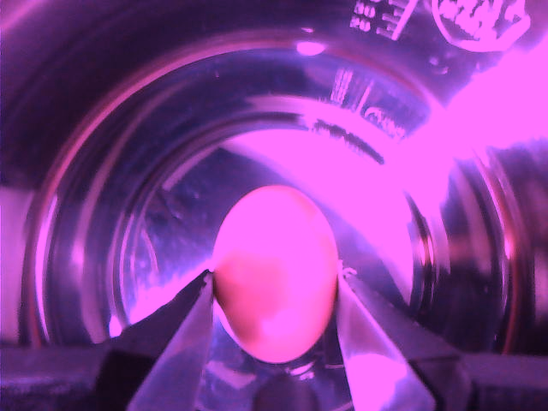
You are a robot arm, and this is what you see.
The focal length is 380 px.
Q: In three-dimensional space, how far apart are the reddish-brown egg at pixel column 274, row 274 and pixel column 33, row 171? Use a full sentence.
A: Between the reddish-brown egg at pixel column 274, row 274 and pixel column 33, row 171, the distance is 9.3 cm.
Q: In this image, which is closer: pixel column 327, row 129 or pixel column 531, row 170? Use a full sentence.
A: Between pixel column 531, row 170 and pixel column 327, row 129, the nearer to the camera turns out to be pixel column 531, row 170.
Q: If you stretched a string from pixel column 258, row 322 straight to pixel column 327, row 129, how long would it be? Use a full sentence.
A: Measured point to point, pixel column 258, row 322 and pixel column 327, row 129 are 9.1 cm apart.
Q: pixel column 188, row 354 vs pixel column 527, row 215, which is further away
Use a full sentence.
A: Comparing pixel column 188, row 354 with pixel column 527, row 215, the object at greater depth is pixel column 527, row 215.
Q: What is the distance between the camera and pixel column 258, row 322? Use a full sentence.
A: Looking through the camera, pixel column 258, row 322 is about 11.8 cm away.
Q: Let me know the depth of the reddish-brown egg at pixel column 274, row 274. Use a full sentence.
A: The reddish-brown egg at pixel column 274, row 274 appears at a camera distance of 11.8 cm.
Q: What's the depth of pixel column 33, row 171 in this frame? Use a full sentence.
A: Pixel column 33, row 171 appears at a camera distance of 13.7 cm.
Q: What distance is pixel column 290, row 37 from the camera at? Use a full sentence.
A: In this image, the depth of pixel column 290, row 37 is roughly 13.7 cm.
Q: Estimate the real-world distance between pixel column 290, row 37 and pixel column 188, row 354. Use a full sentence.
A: The segment joining pixel column 290, row 37 and pixel column 188, row 354 has a length of 10.8 cm.
